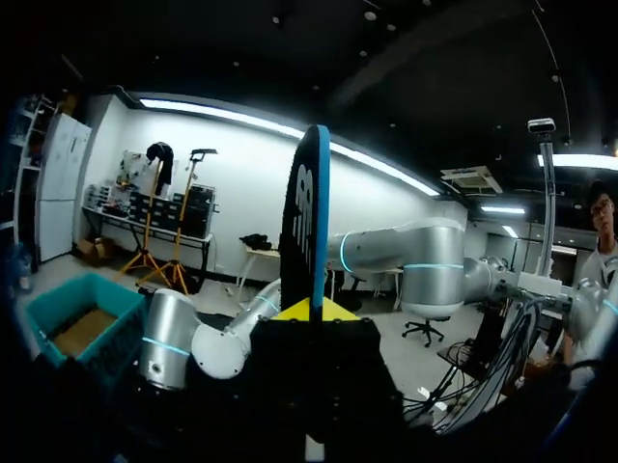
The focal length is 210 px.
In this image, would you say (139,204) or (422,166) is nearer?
(139,204)

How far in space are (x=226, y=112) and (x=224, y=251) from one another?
2.04 metres

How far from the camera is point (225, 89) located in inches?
89.07

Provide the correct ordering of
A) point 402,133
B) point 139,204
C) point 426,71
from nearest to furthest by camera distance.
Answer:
point 426,71 < point 139,204 < point 402,133

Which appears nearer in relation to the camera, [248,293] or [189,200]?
[189,200]

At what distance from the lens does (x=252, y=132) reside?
281.3cm

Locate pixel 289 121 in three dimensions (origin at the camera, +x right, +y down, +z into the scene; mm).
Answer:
(-344, -1511, 2611)

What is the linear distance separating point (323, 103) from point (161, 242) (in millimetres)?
3242

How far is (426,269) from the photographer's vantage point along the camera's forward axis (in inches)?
11.99

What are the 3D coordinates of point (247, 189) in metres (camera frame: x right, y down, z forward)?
(-0.969, -0.554, 2.865)

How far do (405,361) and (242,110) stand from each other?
3755 millimetres

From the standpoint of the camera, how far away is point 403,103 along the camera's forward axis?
2463 millimetres

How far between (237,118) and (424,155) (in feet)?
11.70

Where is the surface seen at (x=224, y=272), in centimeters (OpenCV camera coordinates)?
(-137.7, 70.5, 289.2)

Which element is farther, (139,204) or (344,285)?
(344,285)

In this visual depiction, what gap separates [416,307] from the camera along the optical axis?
300 mm

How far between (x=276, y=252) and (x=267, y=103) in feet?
7.15

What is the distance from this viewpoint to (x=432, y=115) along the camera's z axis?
245.9 centimetres

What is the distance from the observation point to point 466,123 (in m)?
2.24

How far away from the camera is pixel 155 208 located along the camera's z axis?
2.11 m

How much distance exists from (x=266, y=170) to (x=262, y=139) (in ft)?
1.67

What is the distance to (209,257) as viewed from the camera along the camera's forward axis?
2.78m

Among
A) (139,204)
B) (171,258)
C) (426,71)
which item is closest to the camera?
(426,71)
